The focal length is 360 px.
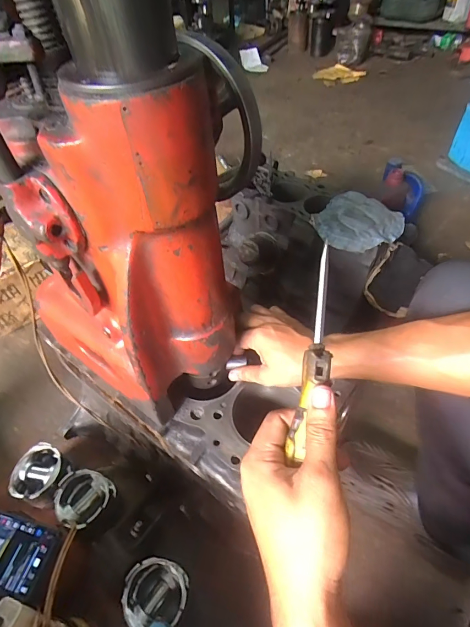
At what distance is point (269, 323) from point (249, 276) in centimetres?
51.9

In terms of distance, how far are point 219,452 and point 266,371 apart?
0.110 meters

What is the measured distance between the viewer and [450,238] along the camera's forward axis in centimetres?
107.4

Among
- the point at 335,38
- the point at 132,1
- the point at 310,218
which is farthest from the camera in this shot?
the point at 335,38

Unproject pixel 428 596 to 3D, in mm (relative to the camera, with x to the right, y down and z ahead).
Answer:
(304, 443, 557)

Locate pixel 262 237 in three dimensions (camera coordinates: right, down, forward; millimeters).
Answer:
(65, -181, 849)

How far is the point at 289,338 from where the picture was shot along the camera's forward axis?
420 millimetres

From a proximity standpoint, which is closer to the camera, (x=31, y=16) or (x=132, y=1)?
(x=132, y=1)

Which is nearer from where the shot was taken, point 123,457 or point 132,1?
point 132,1

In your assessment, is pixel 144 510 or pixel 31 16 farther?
pixel 144 510

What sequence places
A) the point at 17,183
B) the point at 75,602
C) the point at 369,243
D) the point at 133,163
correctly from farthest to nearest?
1. the point at 369,243
2. the point at 75,602
3. the point at 17,183
4. the point at 133,163

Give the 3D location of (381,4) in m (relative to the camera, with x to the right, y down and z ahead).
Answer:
(0.796, -1.677, 1.931)

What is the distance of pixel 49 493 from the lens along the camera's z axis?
25.32 inches

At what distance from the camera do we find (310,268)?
81.6cm

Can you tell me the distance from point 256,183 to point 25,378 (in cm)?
72.8

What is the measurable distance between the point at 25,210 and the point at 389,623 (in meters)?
0.724

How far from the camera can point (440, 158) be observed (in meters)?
1.383

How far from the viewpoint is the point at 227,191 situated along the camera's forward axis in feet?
1.284

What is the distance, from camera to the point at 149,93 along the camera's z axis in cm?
20.0

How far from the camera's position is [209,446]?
16.89 inches

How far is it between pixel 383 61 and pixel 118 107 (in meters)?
2.390

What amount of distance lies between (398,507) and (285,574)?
45.9 cm

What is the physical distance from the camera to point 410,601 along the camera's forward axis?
0.555m
